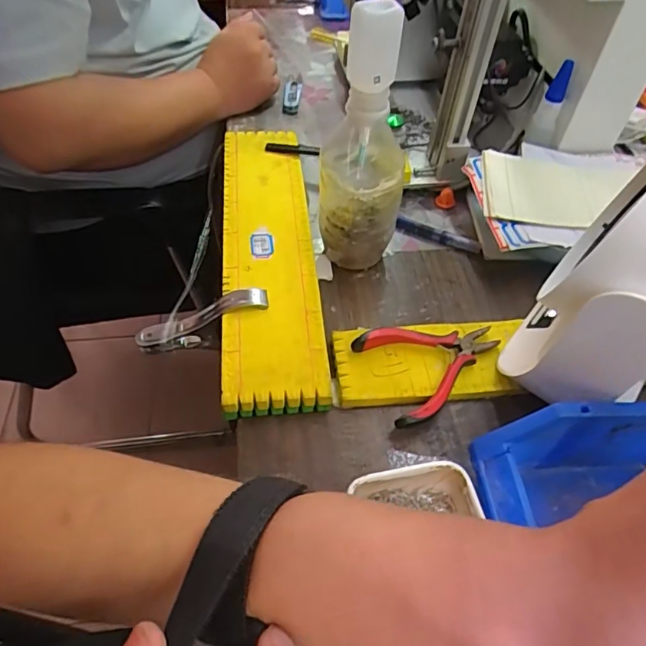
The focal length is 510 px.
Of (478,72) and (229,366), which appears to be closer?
(229,366)

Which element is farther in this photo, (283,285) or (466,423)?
(283,285)

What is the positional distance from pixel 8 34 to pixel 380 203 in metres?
0.333

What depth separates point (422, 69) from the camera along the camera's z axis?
2.222 ft

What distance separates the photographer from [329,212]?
456 mm

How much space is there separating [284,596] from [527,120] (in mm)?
541

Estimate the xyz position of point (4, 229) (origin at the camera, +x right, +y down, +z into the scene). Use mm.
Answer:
(-403, -119, 649)

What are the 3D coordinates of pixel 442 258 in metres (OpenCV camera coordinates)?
(0.117, -0.063, 0.502)

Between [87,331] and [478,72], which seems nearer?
[478,72]

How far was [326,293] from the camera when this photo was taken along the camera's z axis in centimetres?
46.7

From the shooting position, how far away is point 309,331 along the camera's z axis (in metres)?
0.404

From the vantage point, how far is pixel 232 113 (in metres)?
0.638

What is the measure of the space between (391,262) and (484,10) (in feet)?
0.719

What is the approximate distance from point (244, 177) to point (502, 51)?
11.46 inches

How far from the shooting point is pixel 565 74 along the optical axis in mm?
482

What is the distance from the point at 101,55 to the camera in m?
0.576

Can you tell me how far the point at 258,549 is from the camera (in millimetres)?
169

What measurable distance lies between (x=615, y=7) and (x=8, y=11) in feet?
1.599

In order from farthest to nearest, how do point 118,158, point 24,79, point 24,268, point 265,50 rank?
1. point 24,268
2. point 265,50
3. point 118,158
4. point 24,79

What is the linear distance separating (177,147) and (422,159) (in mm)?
288

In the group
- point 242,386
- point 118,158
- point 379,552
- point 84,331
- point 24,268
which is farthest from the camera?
point 84,331

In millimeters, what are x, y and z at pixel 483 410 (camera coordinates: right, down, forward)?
(124, 68, 396)

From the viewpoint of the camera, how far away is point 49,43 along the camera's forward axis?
1.411 feet
